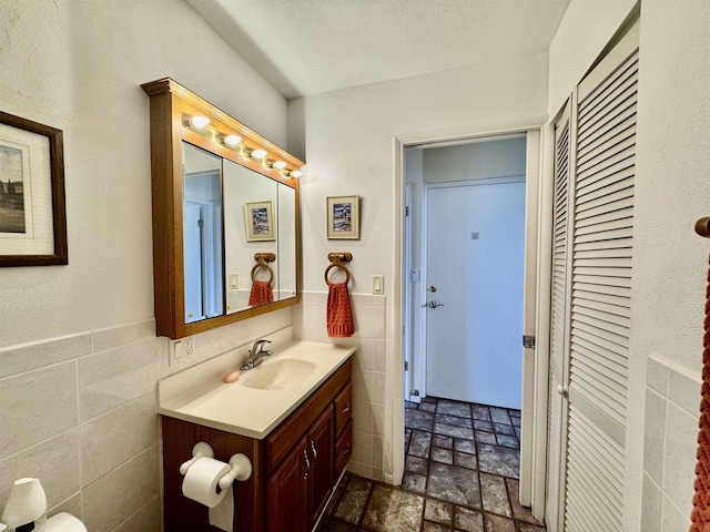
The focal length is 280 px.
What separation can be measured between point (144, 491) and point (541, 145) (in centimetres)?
235

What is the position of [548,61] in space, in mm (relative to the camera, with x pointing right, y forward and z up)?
(994, 1462, 1051)

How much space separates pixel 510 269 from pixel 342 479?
206 centimetres

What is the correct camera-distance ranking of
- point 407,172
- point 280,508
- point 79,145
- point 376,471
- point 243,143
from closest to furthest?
point 79,145 → point 280,508 → point 243,143 → point 376,471 → point 407,172

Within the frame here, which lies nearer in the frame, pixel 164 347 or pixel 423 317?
pixel 164 347

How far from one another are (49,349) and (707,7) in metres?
1.71

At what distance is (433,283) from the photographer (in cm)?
269

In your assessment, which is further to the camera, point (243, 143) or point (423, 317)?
point (423, 317)

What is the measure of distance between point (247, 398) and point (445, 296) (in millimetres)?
1975

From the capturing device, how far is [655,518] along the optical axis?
0.62m

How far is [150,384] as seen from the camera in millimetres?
1084

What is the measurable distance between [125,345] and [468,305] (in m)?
2.44

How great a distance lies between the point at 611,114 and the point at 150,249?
1.67 m

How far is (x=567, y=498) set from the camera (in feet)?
3.86

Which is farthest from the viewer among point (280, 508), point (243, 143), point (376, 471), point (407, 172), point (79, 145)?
point (407, 172)

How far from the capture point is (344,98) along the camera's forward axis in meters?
1.80

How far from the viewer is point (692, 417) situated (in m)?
0.53

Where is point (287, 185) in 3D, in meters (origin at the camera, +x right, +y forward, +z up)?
(-0.42, 1.79, 0.50)

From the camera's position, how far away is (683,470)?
0.55 m

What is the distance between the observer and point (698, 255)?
54 centimetres

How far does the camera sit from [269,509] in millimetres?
1022

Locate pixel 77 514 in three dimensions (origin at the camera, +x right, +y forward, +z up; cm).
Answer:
(-86, 88, -77)

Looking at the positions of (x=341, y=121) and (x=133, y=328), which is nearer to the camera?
(x=133, y=328)
